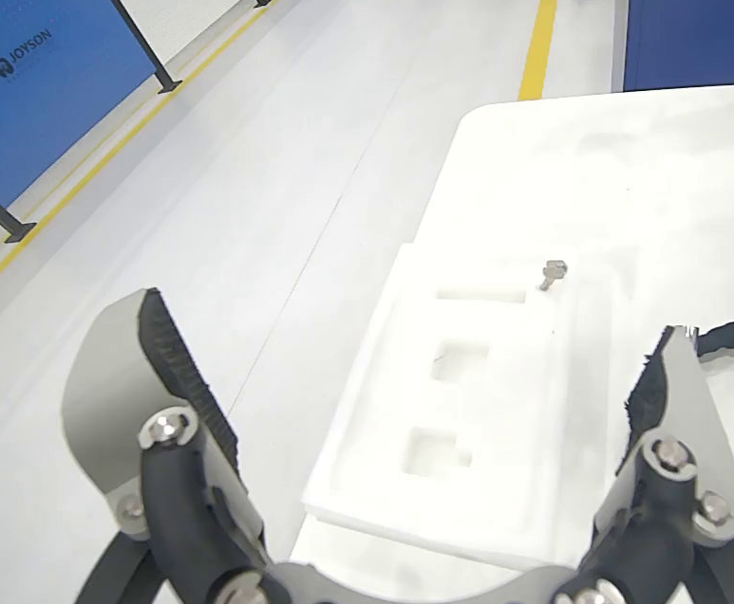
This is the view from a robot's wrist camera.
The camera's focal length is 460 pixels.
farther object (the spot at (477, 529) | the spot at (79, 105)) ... The spot at (79, 105)
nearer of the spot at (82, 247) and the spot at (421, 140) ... The spot at (421, 140)
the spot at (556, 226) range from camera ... 0.53 metres
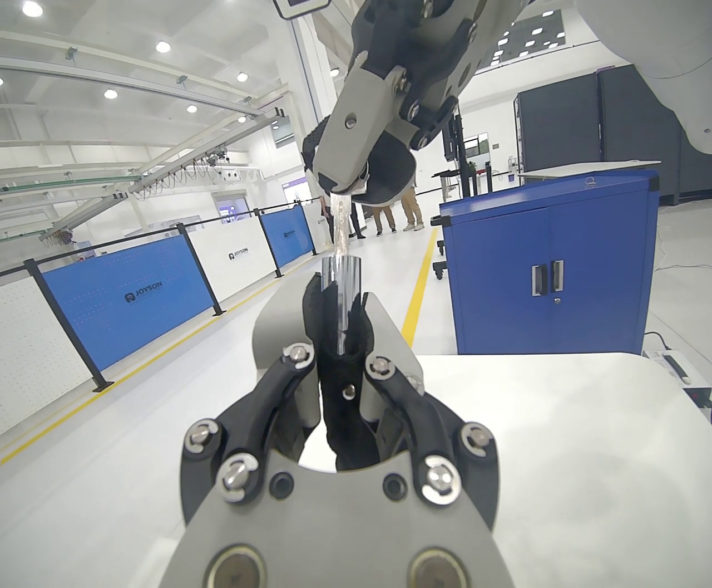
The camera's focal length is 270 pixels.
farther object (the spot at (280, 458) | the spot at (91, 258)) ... The spot at (91, 258)
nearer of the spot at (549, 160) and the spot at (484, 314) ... The spot at (484, 314)
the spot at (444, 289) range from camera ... 2.35 metres
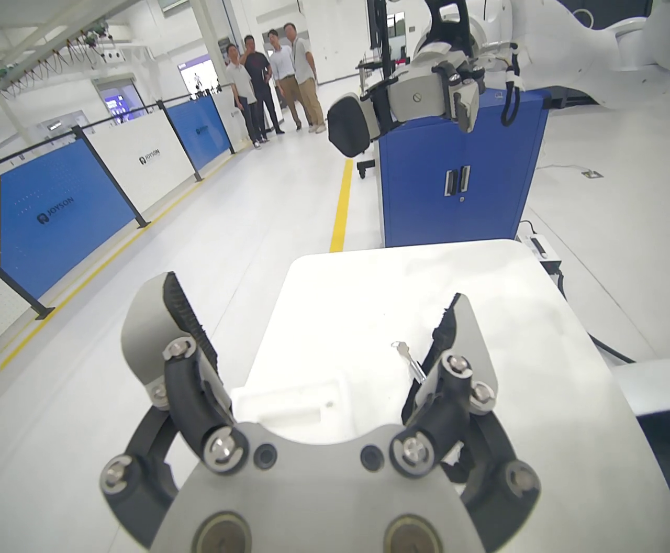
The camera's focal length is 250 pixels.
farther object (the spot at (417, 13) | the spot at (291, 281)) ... The spot at (417, 13)
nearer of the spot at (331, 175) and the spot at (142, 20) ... The spot at (331, 175)
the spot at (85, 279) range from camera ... 2.38 metres
